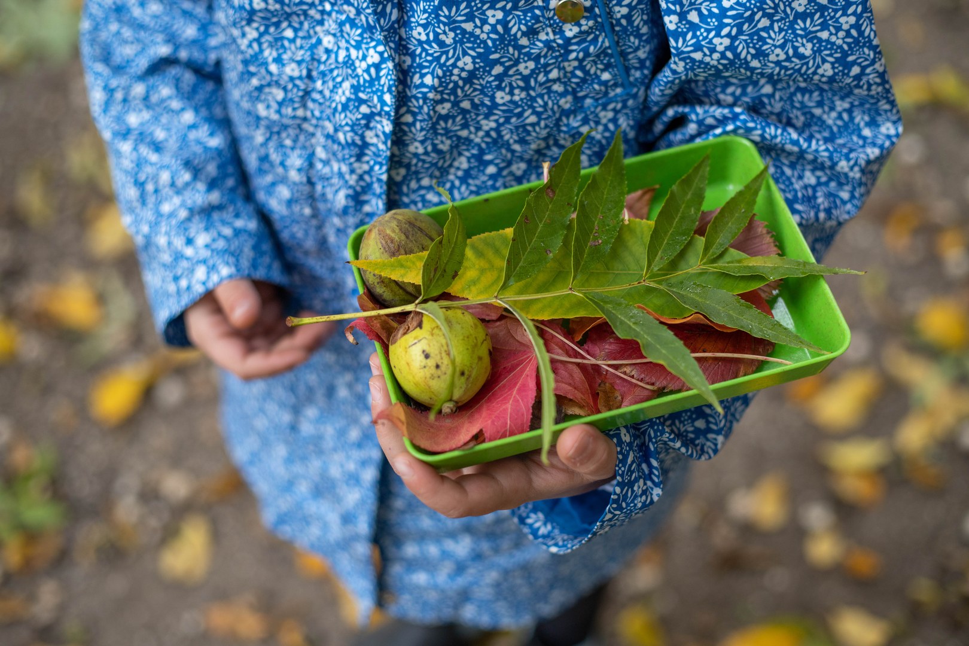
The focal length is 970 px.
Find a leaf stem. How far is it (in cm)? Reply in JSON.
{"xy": [651, 360], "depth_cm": 38.6}
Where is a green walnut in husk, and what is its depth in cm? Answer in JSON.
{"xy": [435, 358], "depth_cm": 37.7}
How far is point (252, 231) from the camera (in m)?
0.542
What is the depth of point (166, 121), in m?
0.550
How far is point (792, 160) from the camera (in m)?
0.472
